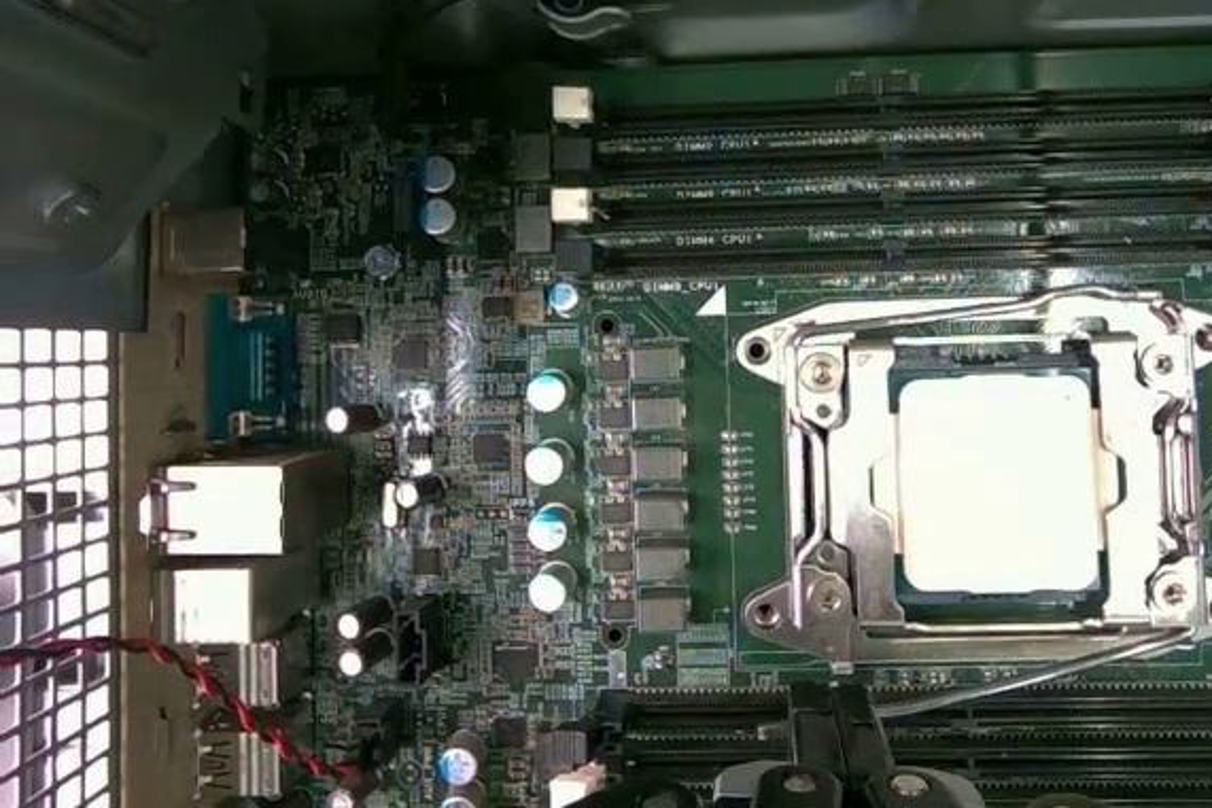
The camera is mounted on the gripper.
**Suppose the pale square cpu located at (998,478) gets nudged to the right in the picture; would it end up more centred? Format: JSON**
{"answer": "no"}

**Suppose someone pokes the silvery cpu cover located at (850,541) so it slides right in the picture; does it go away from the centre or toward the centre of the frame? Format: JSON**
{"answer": "away from the centre"}

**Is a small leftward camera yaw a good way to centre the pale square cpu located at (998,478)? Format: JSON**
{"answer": "no"}

